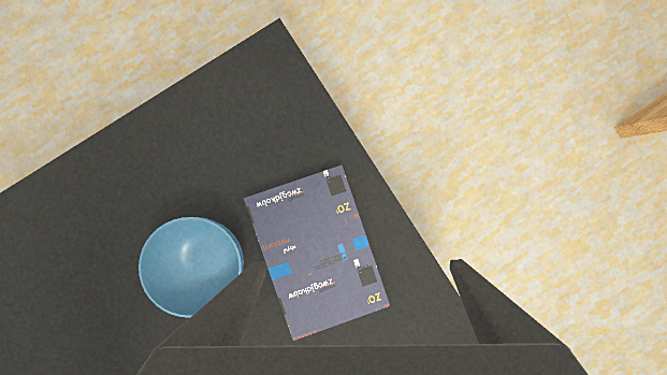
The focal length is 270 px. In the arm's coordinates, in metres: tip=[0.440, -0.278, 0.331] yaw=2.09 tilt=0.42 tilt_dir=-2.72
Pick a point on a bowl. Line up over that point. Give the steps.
Bowl: pixel (188, 263)
Spot straight below the gripper: (348, 212)
Error right in the picture ≈ -0.256 m
Error up in the picture ≈ -0.079 m
Picture right, in the arm's axes = (cos(yaw), sin(yaw)) = (cos(2.09), sin(2.09)) = (-0.496, 0.868)
Picture up, in the arm's axes = (-sin(yaw), cos(yaw)) = (-0.868, -0.496)
Move = error right · picture right + error up · picture up = -0.256 · (-0.496, 0.868) + (-0.079) · (-0.868, -0.496) = (0.196, -0.183) m
New position = tip + move = (0.440, -0.278) + (0.196, -0.183) = (0.636, -0.461) m
Length of the move = √(0.196² + (-0.183)²) = 0.268 m
Lined up before the move (within 0.02 m)? 0.268 ≥ 0.02, so no
